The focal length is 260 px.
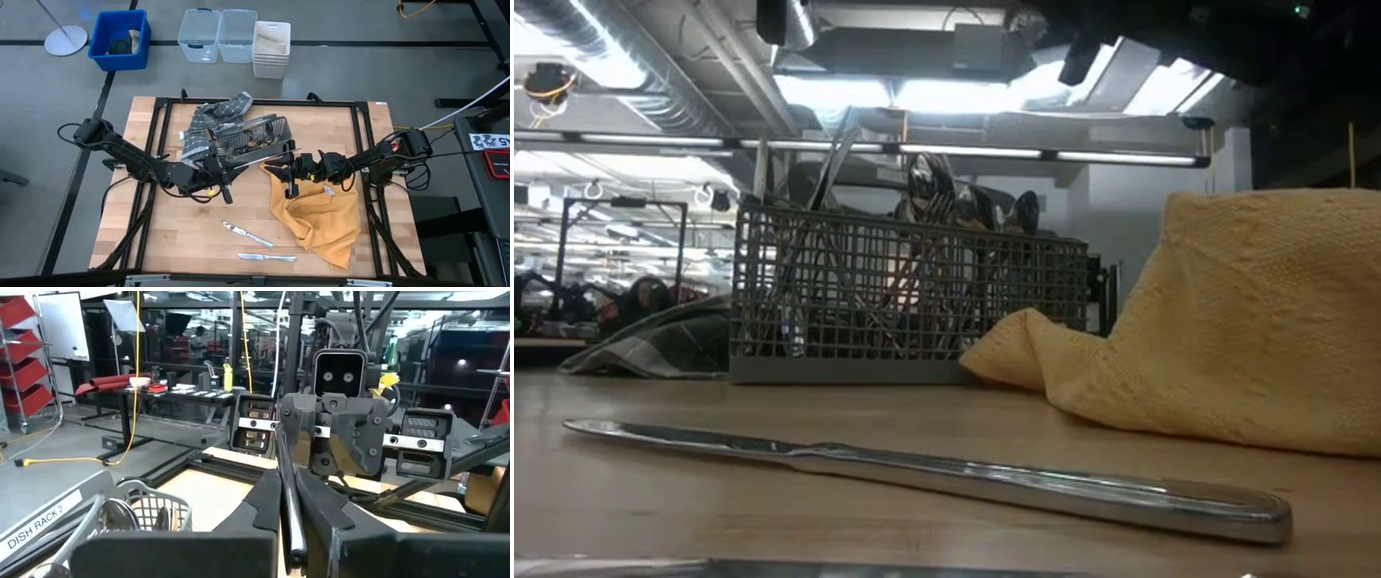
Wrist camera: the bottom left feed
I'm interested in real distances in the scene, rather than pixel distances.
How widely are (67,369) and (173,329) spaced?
5.548ft

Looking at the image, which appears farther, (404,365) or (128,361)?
(128,361)

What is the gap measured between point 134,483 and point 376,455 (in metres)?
0.299

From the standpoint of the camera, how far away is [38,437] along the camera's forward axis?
3.182 meters

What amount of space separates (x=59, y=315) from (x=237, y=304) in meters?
2.358

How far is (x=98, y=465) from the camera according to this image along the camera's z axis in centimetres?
259.1

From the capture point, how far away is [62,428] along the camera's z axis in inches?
139.19

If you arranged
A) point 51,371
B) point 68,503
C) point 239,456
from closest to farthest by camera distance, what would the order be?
point 68,503, point 239,456, point 51,371

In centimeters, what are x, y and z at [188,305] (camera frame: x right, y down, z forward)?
(-95.6, -182.1, 355.2)

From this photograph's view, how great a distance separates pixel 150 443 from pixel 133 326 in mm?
1594

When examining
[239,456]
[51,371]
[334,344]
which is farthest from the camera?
[51,371]

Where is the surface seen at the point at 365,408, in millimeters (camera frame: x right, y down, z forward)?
(83, -22, 196)

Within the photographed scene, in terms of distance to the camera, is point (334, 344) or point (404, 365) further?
point (404, 365)

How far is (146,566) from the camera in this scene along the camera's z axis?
36 millimetres

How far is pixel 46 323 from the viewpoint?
3.410 m

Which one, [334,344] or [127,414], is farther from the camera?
[127,414]

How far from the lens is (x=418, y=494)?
650 millimetres

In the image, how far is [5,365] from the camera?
303.4cm

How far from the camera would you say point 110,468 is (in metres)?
2.552

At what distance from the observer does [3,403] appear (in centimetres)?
317.6

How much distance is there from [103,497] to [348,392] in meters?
0.284

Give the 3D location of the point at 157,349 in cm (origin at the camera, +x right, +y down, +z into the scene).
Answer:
(-143.9, -127.0, 372.2)

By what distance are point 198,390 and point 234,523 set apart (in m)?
2.265
